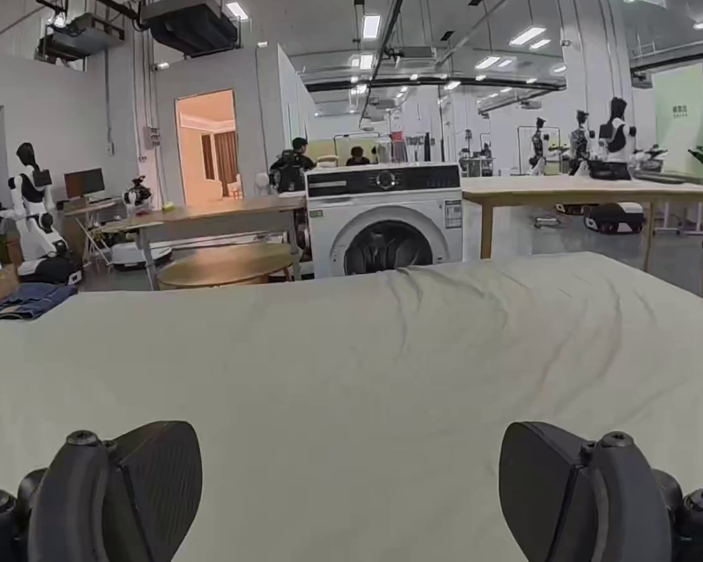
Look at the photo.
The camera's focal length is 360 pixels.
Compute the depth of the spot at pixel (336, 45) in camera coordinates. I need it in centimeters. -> 743.6
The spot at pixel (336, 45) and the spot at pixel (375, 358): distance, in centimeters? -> 896.5
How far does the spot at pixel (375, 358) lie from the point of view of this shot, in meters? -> 0.557
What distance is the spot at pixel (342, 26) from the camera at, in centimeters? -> 716.7
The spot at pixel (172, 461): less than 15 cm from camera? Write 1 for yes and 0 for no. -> 1
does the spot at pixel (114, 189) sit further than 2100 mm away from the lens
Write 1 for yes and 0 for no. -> 1
